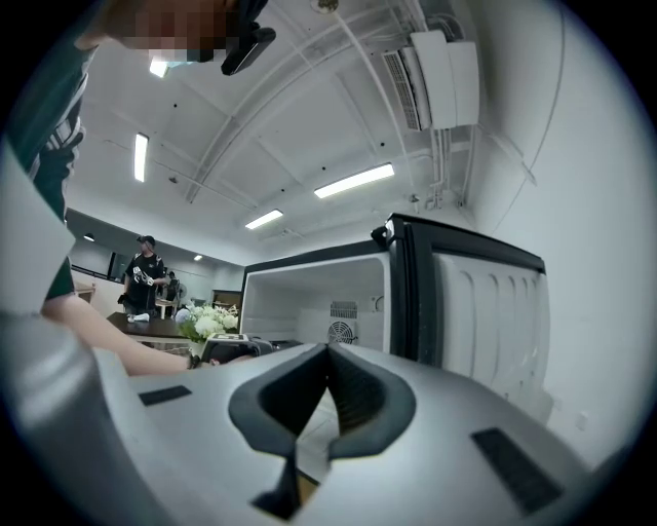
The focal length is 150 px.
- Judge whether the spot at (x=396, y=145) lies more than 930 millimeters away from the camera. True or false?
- true
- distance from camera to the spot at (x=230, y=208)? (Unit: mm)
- 3469 millimeters
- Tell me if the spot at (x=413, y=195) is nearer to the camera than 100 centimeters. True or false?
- false
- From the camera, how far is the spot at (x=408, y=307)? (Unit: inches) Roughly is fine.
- 5 inches
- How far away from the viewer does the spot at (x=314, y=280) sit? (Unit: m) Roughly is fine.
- 0.35 meters
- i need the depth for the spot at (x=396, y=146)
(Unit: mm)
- 1884 millimeters
